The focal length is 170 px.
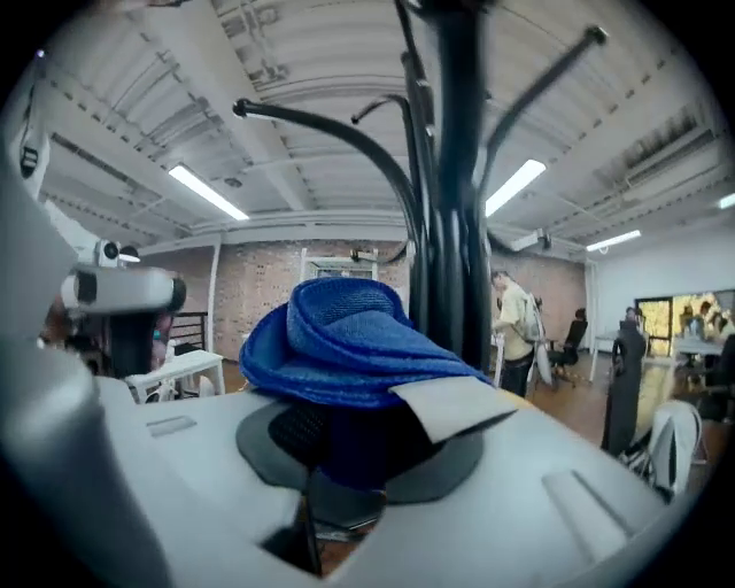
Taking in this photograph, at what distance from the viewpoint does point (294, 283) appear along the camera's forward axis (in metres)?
2.62

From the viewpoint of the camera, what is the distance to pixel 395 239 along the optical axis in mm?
2630

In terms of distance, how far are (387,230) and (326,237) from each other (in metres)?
0.97

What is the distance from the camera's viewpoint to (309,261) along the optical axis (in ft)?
6.90

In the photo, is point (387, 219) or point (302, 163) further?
point (387, 219)

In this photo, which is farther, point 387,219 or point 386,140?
point 387,219

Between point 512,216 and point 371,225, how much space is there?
2.23 m

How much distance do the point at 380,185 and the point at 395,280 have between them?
137.9 centimetres

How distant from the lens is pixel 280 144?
1.32m

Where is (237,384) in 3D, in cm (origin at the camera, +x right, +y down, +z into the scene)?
(-176.9, 128.9, 187.7)

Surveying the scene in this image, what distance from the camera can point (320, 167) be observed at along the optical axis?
1.79 meters

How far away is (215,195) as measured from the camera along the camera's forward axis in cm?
131.4

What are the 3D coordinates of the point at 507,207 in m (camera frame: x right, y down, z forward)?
(1.992, -1.176, 1.920)

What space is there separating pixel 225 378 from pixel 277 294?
1.52 metres

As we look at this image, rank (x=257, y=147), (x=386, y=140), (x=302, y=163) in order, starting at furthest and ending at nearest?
(x=302, y=163) > (x=386, y=140) > (x=257, y=147)

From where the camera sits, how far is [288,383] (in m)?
0.07

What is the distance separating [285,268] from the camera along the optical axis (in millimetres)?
2644

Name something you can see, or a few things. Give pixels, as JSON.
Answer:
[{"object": "pole", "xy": [454, 231]}, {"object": "blue cloth", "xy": [346, 346]}]
